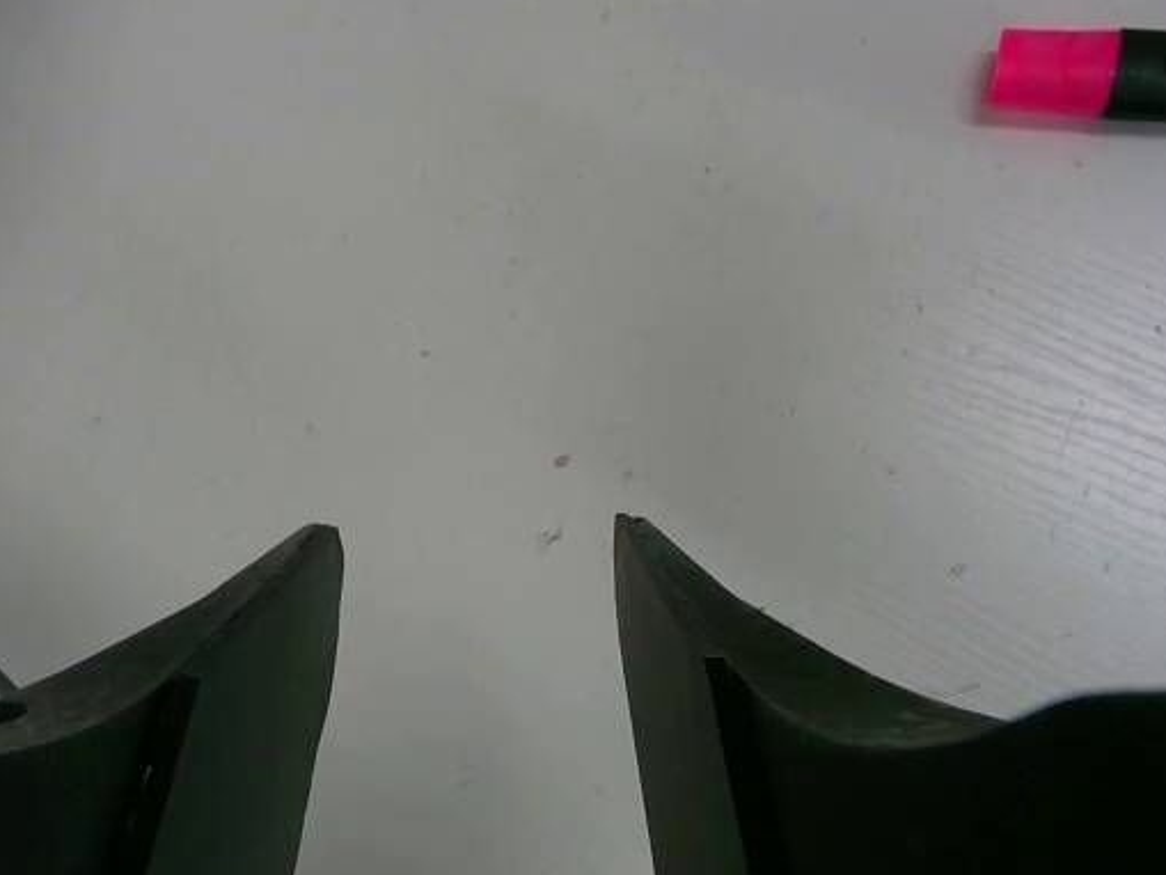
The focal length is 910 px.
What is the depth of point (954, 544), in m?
0.27
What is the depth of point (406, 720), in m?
0.32
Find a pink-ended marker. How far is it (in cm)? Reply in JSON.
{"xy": [1096, 74], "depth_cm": 26.3}
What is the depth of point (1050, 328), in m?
0.27
